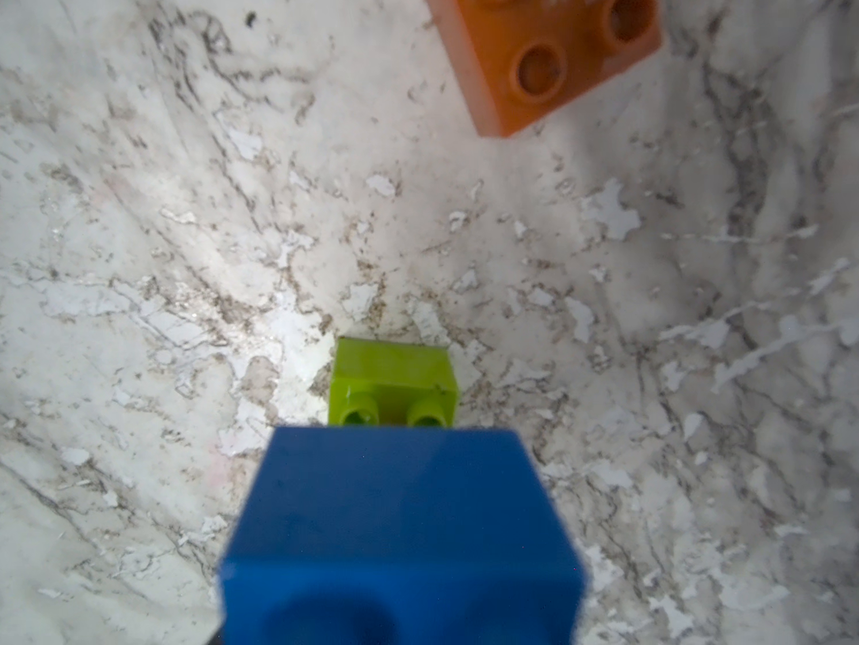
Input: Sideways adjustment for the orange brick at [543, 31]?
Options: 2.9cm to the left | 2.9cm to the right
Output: 2.9cm to the right
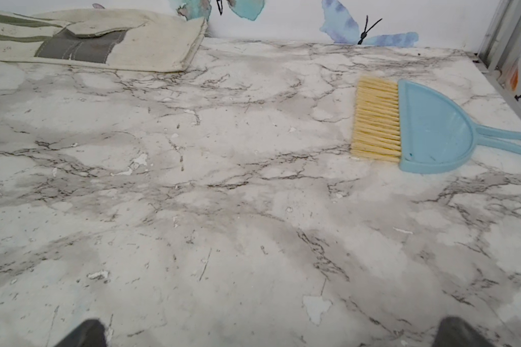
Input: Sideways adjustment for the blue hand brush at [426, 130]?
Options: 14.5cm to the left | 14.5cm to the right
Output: 14.5cm to the right
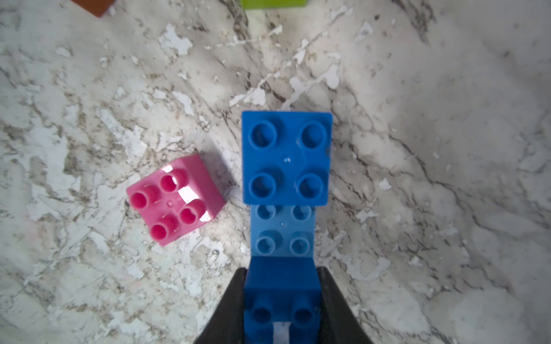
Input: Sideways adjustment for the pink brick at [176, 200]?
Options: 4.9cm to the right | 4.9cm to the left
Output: 4.9cm to the left
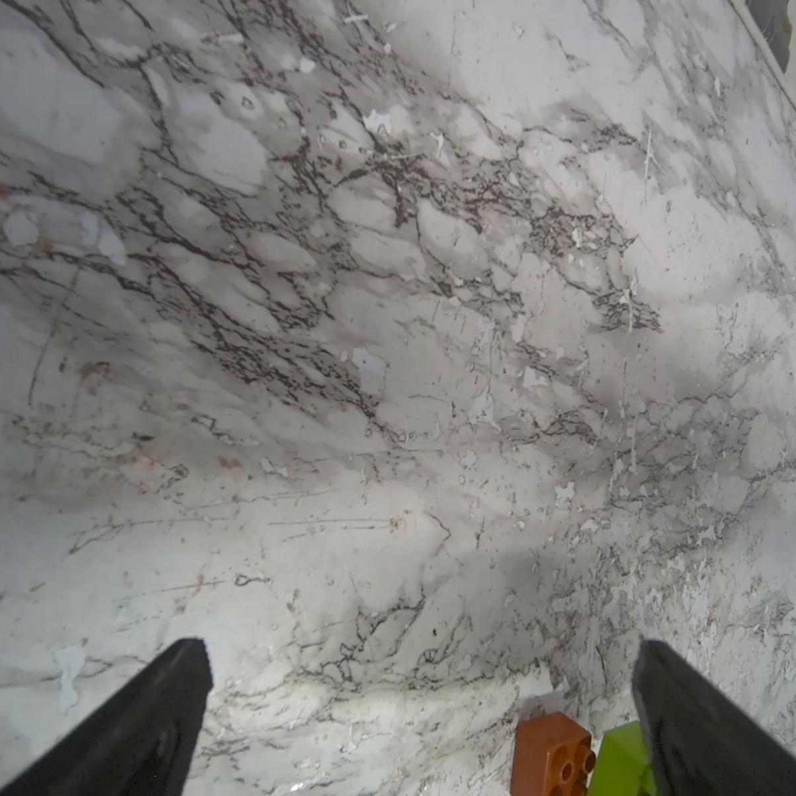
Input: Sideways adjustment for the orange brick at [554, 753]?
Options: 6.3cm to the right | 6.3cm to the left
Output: 6.3cm to the right
